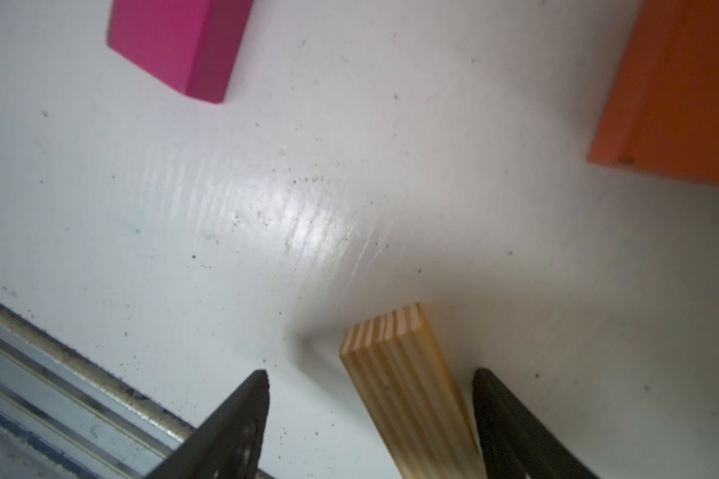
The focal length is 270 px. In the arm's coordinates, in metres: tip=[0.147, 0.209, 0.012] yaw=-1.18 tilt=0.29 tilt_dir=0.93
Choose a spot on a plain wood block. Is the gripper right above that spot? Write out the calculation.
Plain wood block: pixel (410, 385)
Spot straight below the gripper: (370, 387)
Error right in the picture ~ 0.014 m
Error up in the picture ~ 0.007 m
Picture right, in the arm's axes = (cos(yaw), sin(yaw)) = (cos(-1.18), sin(-1.18)) = (0.381, -0.925)
Picture up, in the arm's axes = (-sin(yaw), cos(yaw)) = (0.925, 0.381)
Move = error right * picture right + error up * picture up = 0.014 * (0.381, -0.925) + 0.007 * (0.925, 0.381) = (0.012, -0.010) m
New position = tip + move = (0.147, 0.209) + (0.012, -0.010) = (0.159, 0.199) m
Length of the move = sqrt(0.012**2 + (-0.010)**2) = 0.016 m
Lined up (within 0.02 m)? 0.016 < 0.02, so yes
